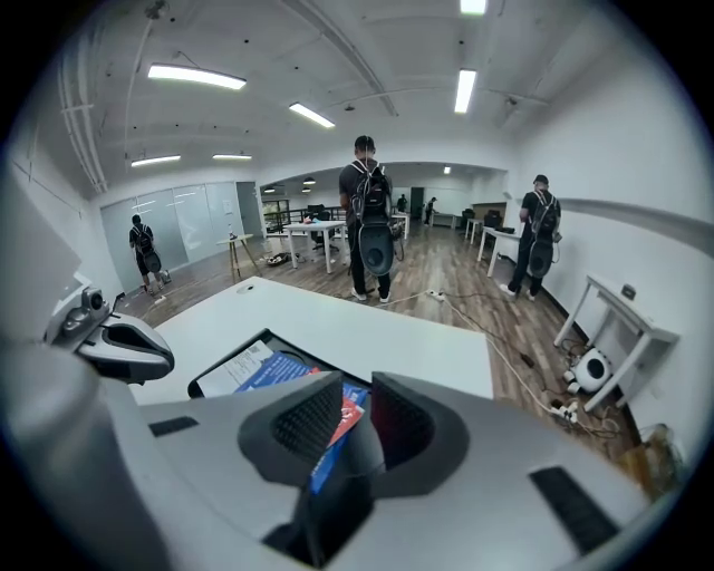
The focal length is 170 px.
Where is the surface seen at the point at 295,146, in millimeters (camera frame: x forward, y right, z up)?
(3765, -1788, 4046)

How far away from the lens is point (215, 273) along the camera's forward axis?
289.7 centimetres

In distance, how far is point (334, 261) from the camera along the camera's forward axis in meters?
3.124

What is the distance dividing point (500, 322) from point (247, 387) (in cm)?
203.9

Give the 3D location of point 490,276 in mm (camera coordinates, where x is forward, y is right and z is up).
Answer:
(2405, 2210, 227)

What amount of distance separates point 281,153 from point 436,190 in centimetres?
495.7

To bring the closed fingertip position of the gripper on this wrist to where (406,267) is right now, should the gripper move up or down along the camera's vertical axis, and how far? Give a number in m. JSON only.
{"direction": "up", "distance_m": 0.436}

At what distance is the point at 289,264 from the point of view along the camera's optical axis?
3.078 m

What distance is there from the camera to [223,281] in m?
2.531

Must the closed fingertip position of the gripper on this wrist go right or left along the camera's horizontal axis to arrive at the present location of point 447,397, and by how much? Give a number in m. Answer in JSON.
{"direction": "right", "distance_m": 0.049}

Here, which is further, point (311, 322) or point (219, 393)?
point (311, 322)

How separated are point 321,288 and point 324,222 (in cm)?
120.7

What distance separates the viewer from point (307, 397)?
6.9 cm

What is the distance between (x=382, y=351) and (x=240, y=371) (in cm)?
22.2

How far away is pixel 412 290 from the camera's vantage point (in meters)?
2.081

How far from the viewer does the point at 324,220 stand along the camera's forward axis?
9.404 feet

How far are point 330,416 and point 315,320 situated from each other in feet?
0.987

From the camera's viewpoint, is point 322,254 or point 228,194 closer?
point 322,254

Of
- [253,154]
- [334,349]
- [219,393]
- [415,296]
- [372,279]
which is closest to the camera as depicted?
[219,393]

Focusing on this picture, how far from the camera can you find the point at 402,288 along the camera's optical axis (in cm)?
213.8

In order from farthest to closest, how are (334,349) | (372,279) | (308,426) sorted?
(372,279) > (334,349) > (308,426)

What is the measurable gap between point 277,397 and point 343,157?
500.6 centimetres

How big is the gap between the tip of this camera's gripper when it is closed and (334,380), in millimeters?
15

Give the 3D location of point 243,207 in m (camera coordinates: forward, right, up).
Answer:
(4.790, -3.913, 2.790)

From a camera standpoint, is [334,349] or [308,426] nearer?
[308,426]

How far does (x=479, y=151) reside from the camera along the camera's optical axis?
2.631 m

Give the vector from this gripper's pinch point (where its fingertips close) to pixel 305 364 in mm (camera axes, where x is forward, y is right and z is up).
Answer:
(79, -56, -36)
